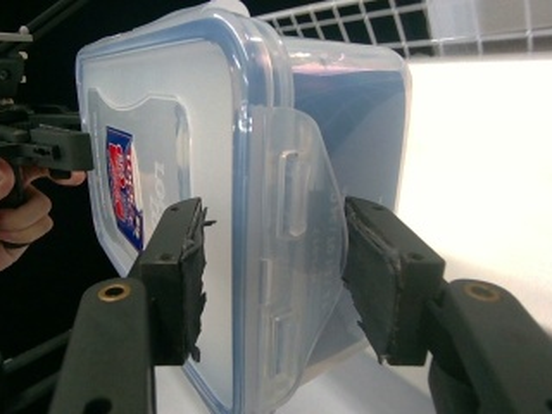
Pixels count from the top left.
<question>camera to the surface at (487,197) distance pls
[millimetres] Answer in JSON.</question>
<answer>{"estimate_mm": 405}</answer>
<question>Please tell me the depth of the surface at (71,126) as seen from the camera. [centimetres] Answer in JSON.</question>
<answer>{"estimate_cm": 26.6}</answer>
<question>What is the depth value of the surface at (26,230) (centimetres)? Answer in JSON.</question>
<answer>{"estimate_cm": 29.7}</answer>
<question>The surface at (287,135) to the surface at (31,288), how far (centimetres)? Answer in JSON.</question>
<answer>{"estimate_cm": 133.5}</answer>
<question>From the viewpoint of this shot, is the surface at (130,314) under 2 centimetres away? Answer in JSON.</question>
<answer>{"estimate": false}</answer>
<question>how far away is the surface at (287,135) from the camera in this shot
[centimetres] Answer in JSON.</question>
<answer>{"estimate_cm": 8.8}</answer>
